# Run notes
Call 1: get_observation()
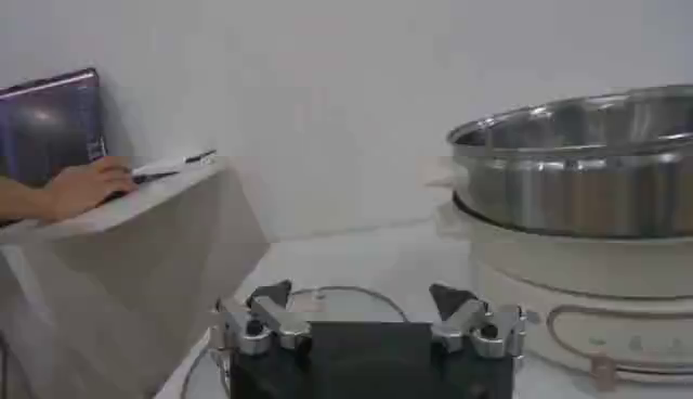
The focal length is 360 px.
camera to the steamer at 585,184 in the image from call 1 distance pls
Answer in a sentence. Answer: It's 10.1 in away.
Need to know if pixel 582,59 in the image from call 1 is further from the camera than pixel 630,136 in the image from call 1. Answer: yep
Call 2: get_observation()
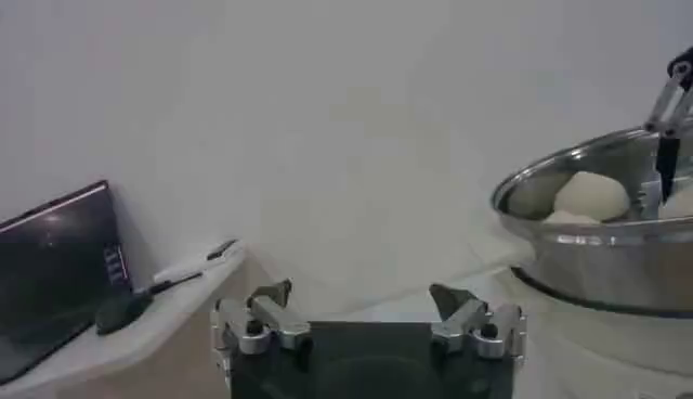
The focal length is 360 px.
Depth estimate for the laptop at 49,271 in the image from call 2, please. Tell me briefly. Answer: About 30.7 in.
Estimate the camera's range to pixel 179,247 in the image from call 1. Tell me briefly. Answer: About 35.0 in.
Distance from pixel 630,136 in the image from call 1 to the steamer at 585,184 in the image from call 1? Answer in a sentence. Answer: It's about 10.4 in.
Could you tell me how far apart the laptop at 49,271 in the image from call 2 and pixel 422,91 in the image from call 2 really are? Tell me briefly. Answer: 34.6 in or so.
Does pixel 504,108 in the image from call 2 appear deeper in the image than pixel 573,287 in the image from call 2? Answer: yep
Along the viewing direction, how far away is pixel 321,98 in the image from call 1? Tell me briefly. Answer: Roughly 28.7 in.
